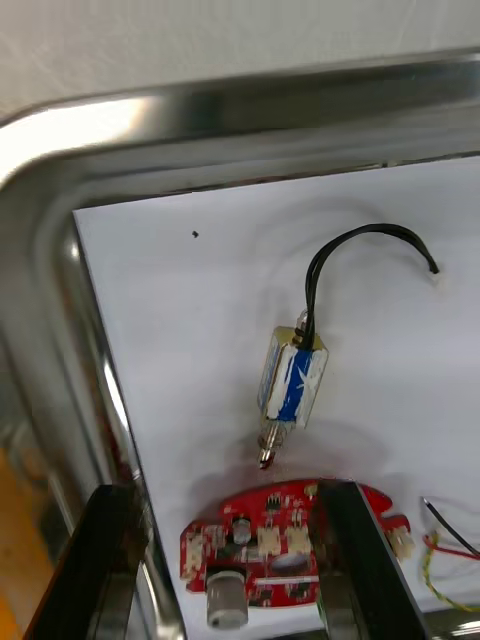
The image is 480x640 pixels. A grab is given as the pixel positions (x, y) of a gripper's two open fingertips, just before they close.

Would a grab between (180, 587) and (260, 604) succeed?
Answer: Yes

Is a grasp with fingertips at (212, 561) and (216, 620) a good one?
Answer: Yes

